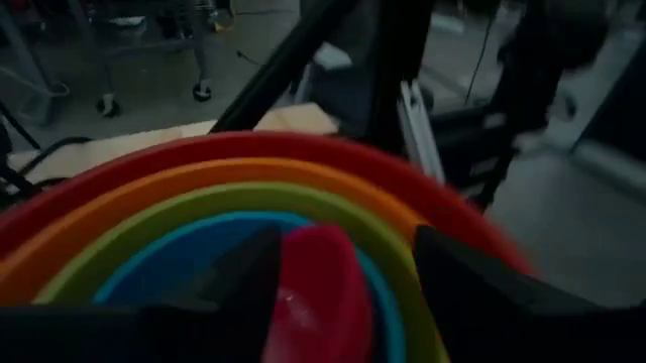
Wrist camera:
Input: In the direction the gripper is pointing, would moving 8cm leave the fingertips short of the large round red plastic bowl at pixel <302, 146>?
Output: yes
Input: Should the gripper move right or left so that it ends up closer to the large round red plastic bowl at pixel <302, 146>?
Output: left
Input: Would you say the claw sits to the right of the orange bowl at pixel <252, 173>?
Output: yes
